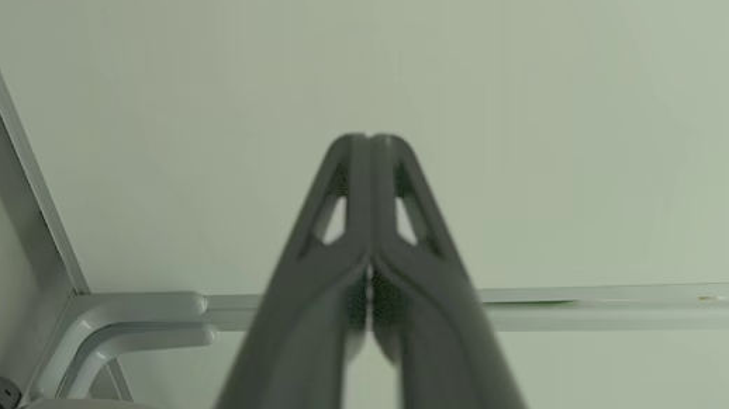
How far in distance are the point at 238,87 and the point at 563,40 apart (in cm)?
34.3

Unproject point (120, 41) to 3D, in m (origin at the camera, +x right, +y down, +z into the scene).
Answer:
(-0.258, -0.174, 0.709)

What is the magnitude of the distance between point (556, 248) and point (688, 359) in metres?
0.257

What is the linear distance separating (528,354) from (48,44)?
0.691m

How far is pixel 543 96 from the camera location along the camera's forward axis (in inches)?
28.28

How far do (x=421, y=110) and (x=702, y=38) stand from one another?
288 mm

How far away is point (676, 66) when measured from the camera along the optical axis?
68.8cm

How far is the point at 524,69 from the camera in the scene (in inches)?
27.69

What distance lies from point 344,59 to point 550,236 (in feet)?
1.075

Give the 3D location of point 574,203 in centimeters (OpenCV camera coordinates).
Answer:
(24.1, -0.3, 79.2)

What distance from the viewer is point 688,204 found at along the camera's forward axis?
784mm

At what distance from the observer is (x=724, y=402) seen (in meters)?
0.957

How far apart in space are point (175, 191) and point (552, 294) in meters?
0.484

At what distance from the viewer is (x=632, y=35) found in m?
0.673

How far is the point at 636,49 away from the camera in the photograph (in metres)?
0.682

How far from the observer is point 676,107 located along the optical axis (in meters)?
0.716

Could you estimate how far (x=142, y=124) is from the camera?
0.765m

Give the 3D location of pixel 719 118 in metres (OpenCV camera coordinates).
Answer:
(0.374, -0.091, 0.719)
